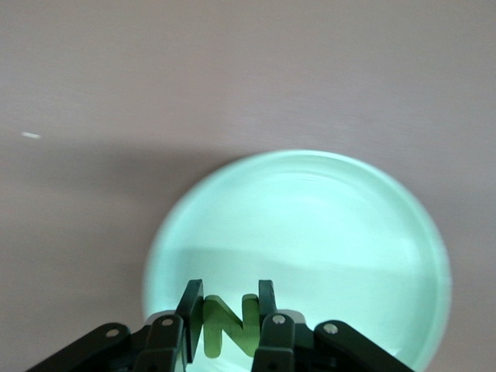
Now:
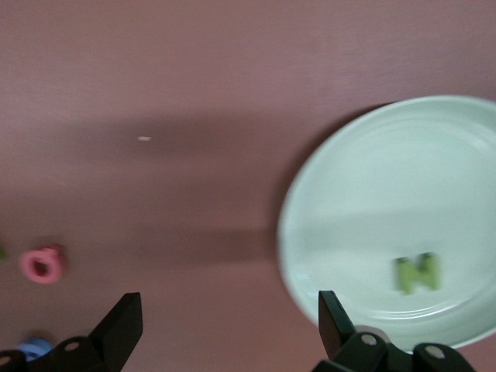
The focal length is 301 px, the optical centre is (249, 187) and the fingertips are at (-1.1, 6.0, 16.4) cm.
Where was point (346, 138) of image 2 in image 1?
[242, 174]
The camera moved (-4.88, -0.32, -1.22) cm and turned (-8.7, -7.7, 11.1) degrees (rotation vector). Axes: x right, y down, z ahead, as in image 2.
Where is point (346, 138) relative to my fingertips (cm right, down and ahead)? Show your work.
In image 1: (242, 174)
Lens distortion: small
Without the rotation = (242, 174) rotated by (8.7, 7.7, -11.1) degrees = (276, 125)
Shift in x = 276 - 346 = -70 px
Pixels from centre = 276 - 249 = 27 px
Depth = (focal length * move right - pixels from centre * move ahead) / shift = (301 * (-4.88) - 27 * (-1.22)) / (-70) = (-1468.88 - (-32.94)) / (-70) = -1435.94 / (-70) = 20.5 cm
Right of the camera = (x - centre x) * depth / focal length = (346 - 249) * 20.5 / 301 = 6.6 cm
Down from the camera = (y - centre y) * depth / focal length = (138 - 187) * 20.5 / 301 = -3.3 cm
Offset = (right, down, depth) - fingertips = (6.6, -3.3, 20.5) - (-1.1, 6.0, 16.4) = (7.7, -9.3, 4.1) cm
Between the fingers? no
